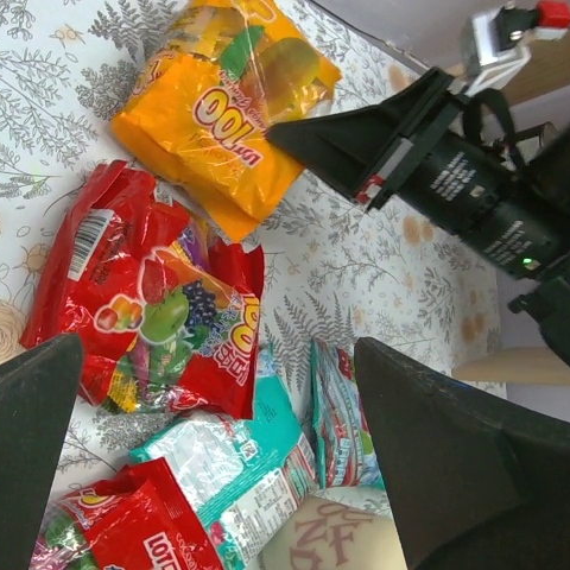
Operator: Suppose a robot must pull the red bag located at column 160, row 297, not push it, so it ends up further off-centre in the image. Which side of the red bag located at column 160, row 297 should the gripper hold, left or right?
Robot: Left
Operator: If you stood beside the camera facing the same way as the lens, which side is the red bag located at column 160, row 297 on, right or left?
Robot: Left
